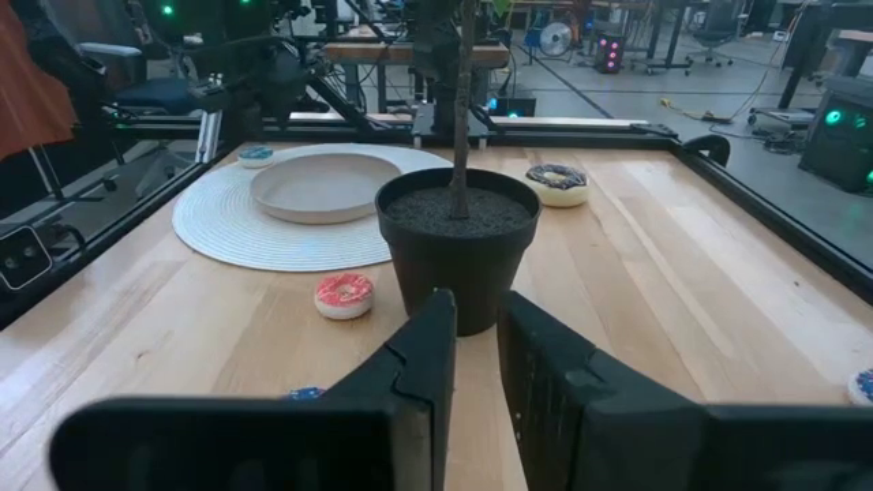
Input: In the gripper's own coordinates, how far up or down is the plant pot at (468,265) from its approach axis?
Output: down by 5.9 centimetres
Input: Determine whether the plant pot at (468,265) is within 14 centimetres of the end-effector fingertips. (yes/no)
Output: no
